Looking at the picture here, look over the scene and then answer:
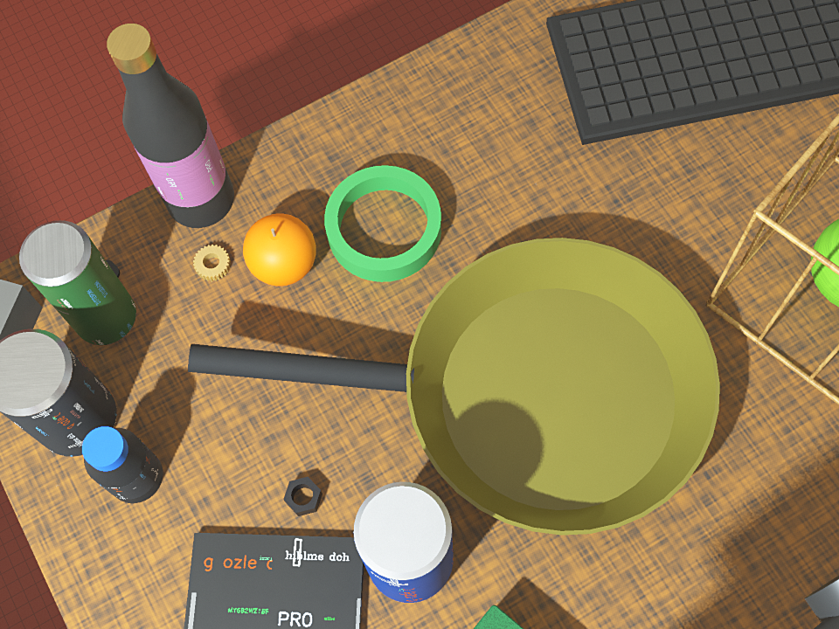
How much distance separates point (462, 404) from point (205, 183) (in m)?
0.274

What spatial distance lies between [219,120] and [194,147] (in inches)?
45.79

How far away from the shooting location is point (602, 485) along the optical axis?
0.894 metres

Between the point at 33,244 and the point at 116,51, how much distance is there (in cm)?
15.9

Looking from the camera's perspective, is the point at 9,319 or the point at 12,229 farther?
the point at 12,229

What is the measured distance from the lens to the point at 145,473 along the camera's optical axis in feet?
2.852

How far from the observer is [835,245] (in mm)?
898

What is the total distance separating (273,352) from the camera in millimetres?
884

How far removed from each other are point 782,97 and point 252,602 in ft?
2.024

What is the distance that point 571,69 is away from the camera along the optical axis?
1022mm

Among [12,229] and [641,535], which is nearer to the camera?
[641,535]

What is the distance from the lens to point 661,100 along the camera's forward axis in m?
1.004

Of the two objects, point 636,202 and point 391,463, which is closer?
point 391,463

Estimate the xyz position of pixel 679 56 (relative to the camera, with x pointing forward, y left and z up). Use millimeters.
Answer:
(1023, -231, 230)

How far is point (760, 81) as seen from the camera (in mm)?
1007

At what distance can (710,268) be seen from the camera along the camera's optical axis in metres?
0.962

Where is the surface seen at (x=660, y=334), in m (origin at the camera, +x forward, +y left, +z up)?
(0.930, -0.195, -0.016)
